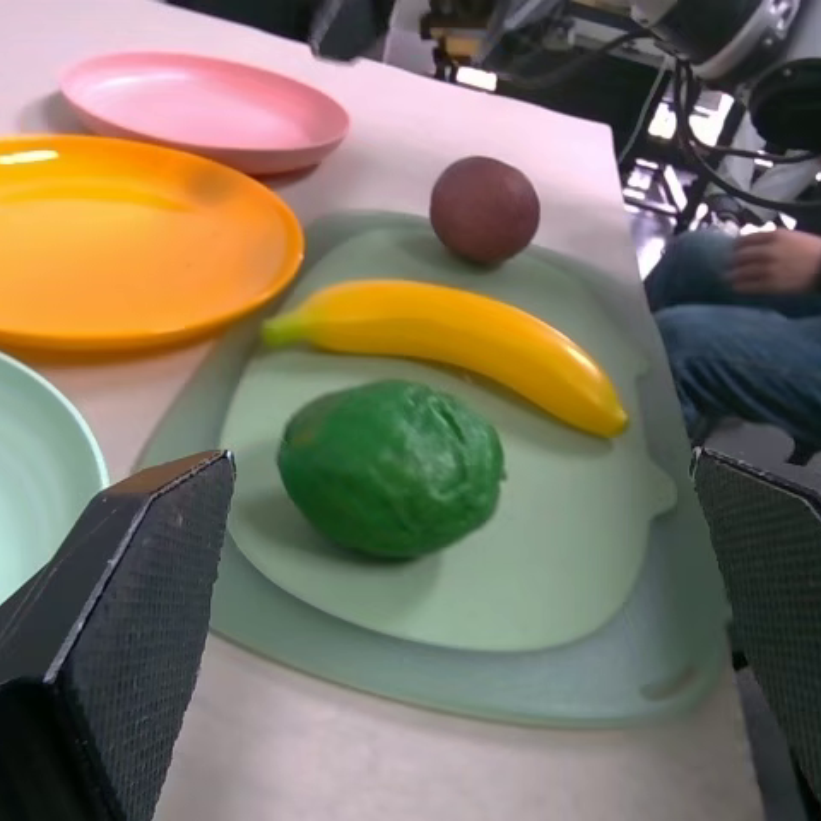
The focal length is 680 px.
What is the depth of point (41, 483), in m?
0.21
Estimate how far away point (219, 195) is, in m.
0.38
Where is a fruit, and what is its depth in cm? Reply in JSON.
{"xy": [390, 466], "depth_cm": 18.5}
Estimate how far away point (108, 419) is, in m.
0.24
